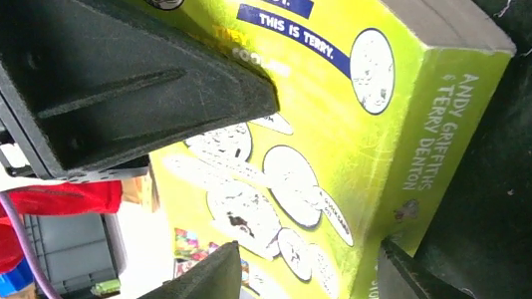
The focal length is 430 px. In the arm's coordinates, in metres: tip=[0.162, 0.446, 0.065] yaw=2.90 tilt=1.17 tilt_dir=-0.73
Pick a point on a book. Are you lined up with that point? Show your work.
Book: pixel (307, 181)
Going straight down, the gripper lands at: (331, 234)
Gap right in the picture ≈ -0.013 m
Gap up in the picture ≈ 0.016 m
Picture right, in the arm's axes = (cos(yaw), sin(yaw)) = (cos(2.90), sin(2.90)) = (-0.971, 0.239)
Picture up, in the arm's axes = (-sin(yaw), cos(yaw)) = (-0.239, -0.971)
Move = gap right * picture right + gap up * picture up = -0.013 * (-0.971, 0.239) + 0.016 * (-0.239, -0.971) = (0.009, -0.019) m
Target = tip + move = (0.162, 0.446) + (0.009, -0.019) = (0.171, 0.427) m
Length of the move = sqrt(0.009^2 + (-0.019)^2) = 0.021 m
Lined up (within 0.02 m)? 0.021 >= 0.02, so no
